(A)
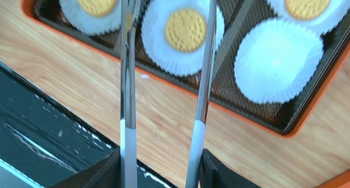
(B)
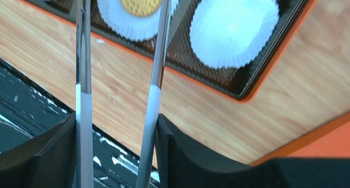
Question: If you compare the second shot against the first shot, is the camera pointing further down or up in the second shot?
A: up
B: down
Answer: B

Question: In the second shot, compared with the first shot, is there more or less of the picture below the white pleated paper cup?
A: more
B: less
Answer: A

